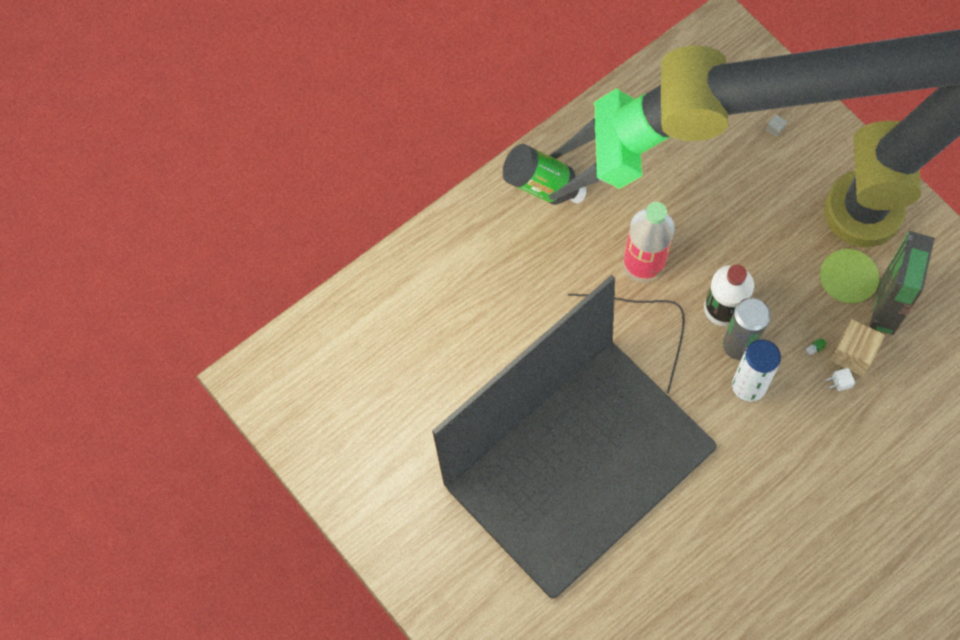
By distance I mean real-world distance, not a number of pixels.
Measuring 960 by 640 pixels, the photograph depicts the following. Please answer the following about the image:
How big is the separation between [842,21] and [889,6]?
0.398 feet

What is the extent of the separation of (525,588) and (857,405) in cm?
58.7

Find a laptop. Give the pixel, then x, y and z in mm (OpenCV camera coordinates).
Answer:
[567,447], at (132, 192, 2479)

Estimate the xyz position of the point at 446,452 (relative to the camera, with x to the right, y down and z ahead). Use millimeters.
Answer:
(-48, 189, 2345)

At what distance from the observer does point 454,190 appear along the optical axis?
8.709ft

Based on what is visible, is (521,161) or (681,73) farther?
(521,161)

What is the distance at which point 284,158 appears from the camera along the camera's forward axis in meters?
3.689

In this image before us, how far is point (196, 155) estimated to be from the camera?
3.690 m

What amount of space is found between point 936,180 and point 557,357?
1608 millimetres

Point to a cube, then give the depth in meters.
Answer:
(857, 348), 2.498 meters

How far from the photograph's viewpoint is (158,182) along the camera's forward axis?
144.22 inches

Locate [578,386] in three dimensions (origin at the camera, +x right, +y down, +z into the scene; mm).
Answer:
(151, 102, 2517)

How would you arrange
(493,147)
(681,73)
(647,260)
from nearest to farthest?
1. (681,73)
2. (647,260)
3. (493,147)

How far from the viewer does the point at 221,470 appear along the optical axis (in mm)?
3413

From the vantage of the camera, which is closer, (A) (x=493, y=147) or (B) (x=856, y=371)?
(B) (x=856, y=371)

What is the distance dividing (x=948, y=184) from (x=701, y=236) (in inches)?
50.10

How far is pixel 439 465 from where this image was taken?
238.5 centimetres

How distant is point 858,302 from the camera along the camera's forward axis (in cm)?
258.4

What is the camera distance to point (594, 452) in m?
2.476
